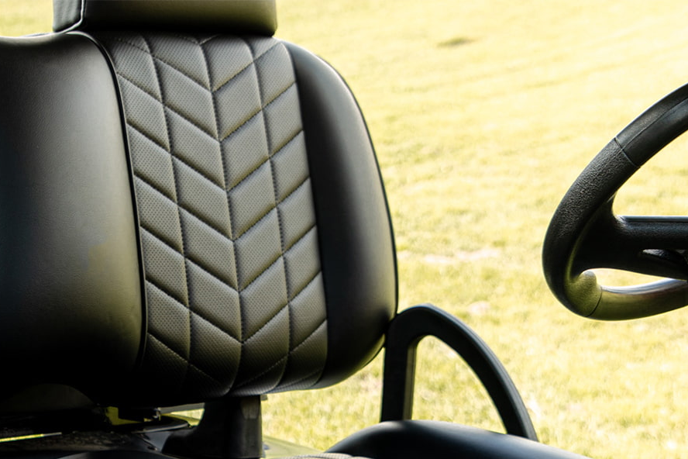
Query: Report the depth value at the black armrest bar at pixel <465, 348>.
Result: Approximately 56 in
